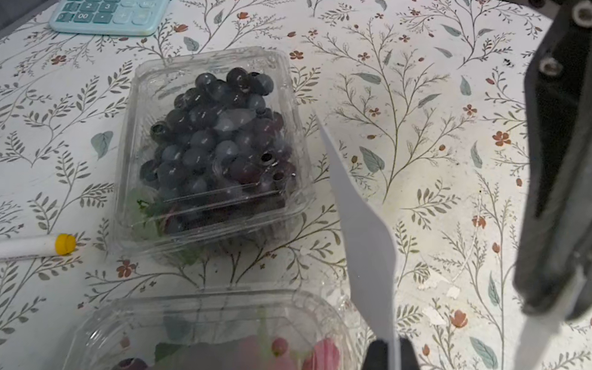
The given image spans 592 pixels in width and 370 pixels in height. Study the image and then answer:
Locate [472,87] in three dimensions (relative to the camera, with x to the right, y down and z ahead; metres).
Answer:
(0.200, -0.102, 0.416)

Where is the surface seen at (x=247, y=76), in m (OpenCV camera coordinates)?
(-0.039, -0.089, 0.358)

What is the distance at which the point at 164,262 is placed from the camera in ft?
1.142

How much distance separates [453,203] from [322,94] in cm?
18.0

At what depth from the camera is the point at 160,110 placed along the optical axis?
1.191ft

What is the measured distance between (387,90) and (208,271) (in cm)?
24.2

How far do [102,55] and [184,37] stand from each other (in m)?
0.087

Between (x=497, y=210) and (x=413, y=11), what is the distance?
297 millimetres

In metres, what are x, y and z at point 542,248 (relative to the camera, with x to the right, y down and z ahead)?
(0.045, 0.011, 0.068)

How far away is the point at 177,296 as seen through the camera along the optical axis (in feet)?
1.083

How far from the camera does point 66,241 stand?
1.163 ft

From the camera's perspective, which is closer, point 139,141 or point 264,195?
point 264,195

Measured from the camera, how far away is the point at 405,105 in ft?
1.351

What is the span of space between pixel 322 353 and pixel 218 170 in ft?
0.436

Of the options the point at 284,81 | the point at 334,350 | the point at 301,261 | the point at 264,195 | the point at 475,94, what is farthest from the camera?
the point at 475,94

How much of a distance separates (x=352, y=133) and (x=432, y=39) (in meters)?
0.181

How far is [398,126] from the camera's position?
0.396 m

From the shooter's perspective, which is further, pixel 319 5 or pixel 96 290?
pixel 319 5

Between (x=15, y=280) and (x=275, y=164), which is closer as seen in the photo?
(x=275, y=164)

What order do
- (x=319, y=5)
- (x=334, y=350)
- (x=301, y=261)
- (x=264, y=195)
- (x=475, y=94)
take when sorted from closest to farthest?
(x=334, y=350) < (x=264, y=195) < (x=301, y=261) < (x=475, y=94) < (x=319, y=5)

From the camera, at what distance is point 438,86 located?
42.2 centimetres

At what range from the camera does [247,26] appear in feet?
1.677

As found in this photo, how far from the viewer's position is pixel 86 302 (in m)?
0.339
